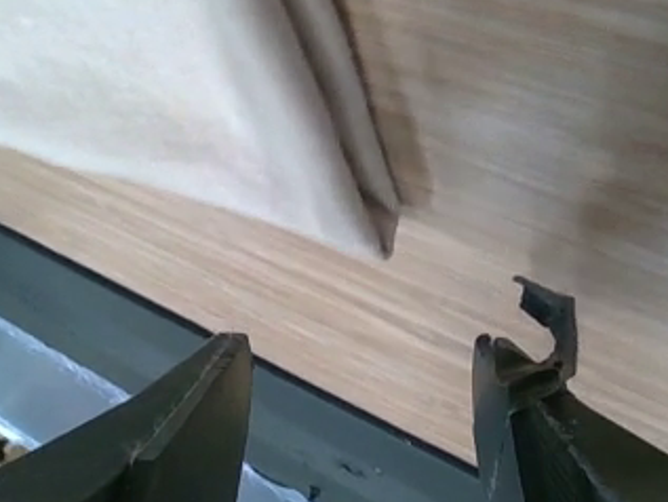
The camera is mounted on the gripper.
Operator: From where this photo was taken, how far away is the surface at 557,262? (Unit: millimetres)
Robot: 149 millimetres
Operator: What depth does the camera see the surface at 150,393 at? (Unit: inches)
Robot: 4.4 inches
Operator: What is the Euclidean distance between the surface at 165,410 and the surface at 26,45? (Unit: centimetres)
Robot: 10.9 centimetres
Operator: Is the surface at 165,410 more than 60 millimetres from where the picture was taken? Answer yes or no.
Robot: yes
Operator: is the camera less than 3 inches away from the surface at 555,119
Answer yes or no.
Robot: no
